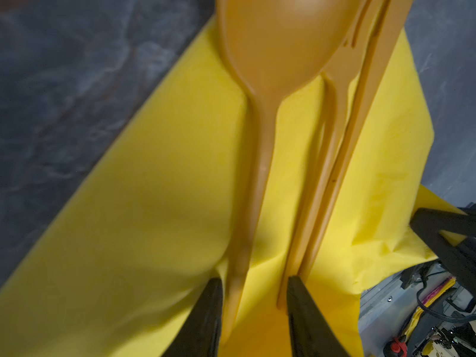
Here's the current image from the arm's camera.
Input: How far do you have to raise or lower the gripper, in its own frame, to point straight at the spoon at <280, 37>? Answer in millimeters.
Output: 95 up
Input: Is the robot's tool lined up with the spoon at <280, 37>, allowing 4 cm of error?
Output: No
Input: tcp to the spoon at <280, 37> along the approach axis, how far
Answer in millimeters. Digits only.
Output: 6
